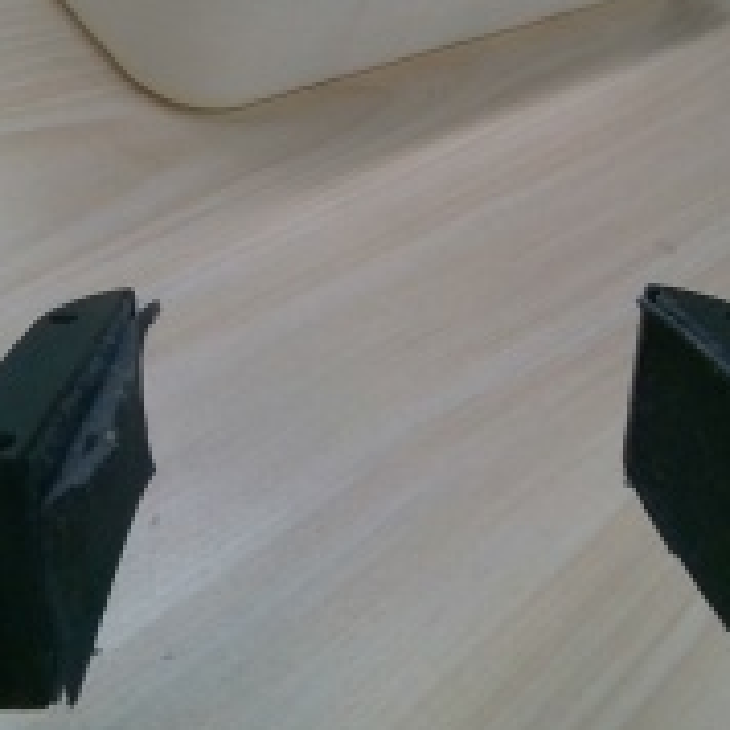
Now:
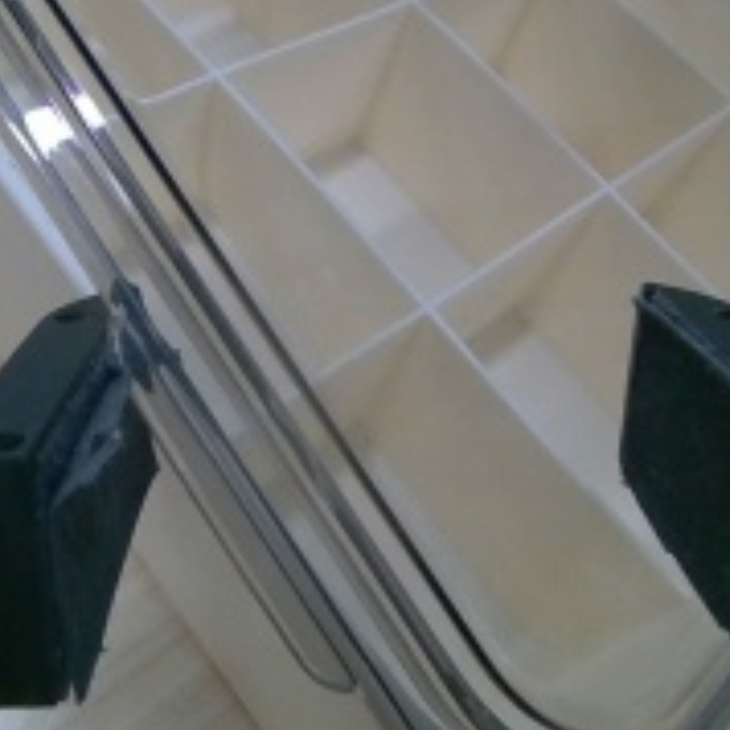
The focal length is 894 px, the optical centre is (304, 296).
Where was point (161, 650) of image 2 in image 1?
[59, 40]
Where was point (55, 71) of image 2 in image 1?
out of view
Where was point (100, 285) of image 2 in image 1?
out of view
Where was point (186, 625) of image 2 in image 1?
[77, 25]
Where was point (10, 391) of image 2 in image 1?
on the gripper
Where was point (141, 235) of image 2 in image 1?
out of view
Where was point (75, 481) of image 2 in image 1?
on the gripper
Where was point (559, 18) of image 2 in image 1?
out of view
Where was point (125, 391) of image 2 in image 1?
on the gripper
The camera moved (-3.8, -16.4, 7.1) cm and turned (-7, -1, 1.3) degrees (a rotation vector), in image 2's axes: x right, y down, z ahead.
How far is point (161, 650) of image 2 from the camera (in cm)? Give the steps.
Match in image 1: (59, 40)
Lens distortion: small
Without the rotation = (59, 40) rotated by (7, 1, -1.3) degrees = (58, -76)
Shift in y = -76 - 650 = -726 px
Pixels from centre = -76 - 296 = -372 px
Depth = (focal length · move down - pixels from centre · move ahead) / shift = (894 · (-16.4) - (-372) · 7.1) / (-726) = (-14661.6 - (-2641.2)) / (-726) = -12020.4 / (-726) = 16.6 cm
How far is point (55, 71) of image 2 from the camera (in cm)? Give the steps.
Match in image 1: out of view, so can't triangulate
Estimated depth ≈ 8.9 cm
